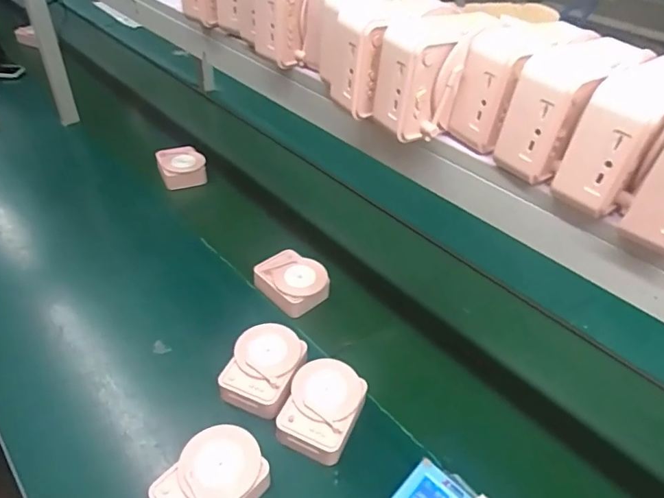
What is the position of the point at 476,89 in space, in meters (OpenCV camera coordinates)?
(0.126, -0.139, 0.409)

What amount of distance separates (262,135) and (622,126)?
4.037 feet

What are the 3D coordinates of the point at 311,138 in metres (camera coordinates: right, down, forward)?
(-0.056, -0.303, 1.298)

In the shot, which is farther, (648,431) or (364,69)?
(648,431)

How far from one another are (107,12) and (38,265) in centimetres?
105.7

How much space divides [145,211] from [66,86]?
1.256 feet

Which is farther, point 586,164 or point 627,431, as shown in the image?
point 627,431

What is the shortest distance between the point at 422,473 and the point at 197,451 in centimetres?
29.4

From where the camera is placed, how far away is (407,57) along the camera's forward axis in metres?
0.395

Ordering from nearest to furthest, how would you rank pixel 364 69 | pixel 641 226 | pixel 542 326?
pixel 641 226, pixel 364 69, pixel 542 326

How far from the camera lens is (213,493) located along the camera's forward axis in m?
0.573

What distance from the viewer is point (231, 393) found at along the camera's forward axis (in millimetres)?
698

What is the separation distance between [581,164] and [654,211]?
0.194 feet

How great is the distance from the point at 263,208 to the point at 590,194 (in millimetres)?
1003

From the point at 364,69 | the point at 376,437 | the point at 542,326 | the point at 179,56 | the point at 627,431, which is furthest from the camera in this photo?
the point at 179,56

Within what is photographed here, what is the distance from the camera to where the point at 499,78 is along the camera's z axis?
38.8cm

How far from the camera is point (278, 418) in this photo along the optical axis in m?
0.664

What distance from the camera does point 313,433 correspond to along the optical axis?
647 millimetres

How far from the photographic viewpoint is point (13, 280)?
1.560 metres

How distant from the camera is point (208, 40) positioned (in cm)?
69.6

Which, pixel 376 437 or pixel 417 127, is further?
pixel 376 437

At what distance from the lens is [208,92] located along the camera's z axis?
159.3cm

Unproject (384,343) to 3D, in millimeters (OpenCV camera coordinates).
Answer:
(93, 168, 837)
